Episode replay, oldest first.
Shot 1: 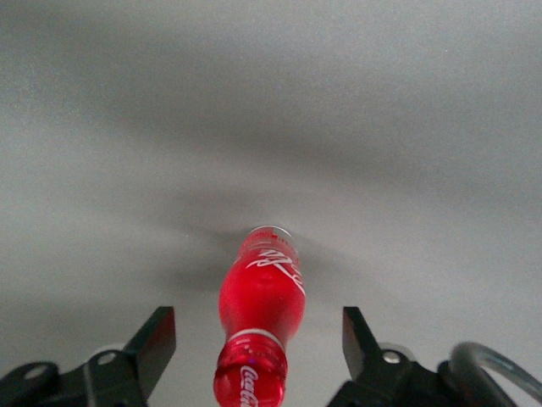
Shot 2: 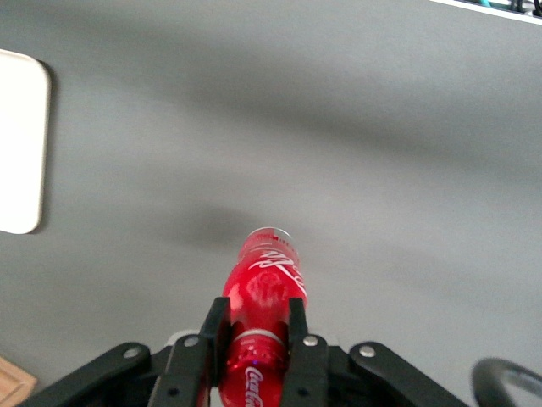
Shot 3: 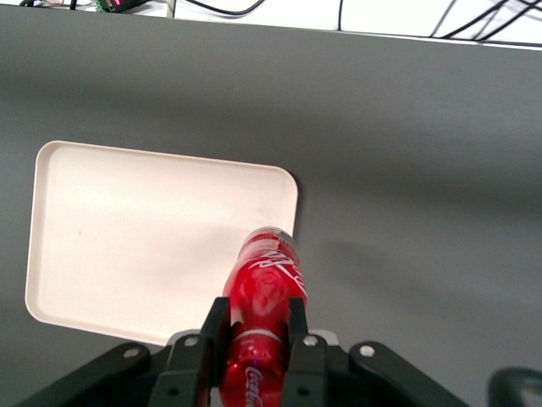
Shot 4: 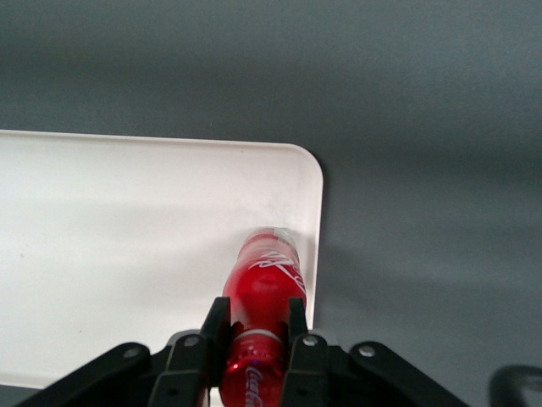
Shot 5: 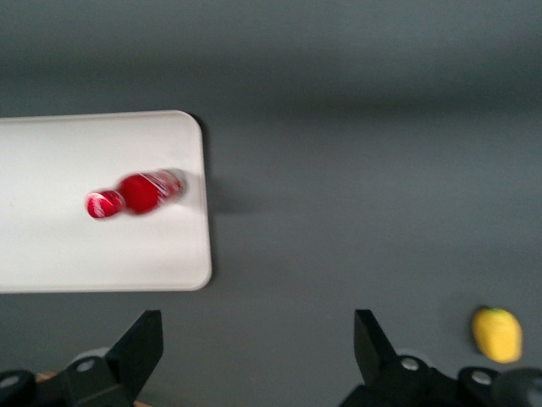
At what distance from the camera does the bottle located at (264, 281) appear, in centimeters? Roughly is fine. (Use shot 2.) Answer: ~16 cm.
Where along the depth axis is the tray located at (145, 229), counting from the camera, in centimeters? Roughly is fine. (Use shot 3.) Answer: ~46 cm.
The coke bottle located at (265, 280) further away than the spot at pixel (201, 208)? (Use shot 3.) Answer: No.
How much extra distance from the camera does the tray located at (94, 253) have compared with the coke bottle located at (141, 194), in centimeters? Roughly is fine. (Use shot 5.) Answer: ~16 cm.
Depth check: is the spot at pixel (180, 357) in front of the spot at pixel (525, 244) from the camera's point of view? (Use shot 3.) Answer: Yes.
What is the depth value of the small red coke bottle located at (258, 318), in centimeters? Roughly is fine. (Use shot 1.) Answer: ~14 cm.
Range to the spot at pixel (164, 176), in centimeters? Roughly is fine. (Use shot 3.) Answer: ~45 cm.
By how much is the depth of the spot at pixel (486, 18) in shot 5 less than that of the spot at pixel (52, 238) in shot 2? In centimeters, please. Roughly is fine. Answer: 8 cm.
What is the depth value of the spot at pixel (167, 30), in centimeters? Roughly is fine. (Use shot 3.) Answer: ~44 cm.
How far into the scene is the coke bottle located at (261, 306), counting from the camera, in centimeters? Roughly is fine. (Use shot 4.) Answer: ~15 cm.
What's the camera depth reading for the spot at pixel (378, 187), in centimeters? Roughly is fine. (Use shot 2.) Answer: ~47 cm.
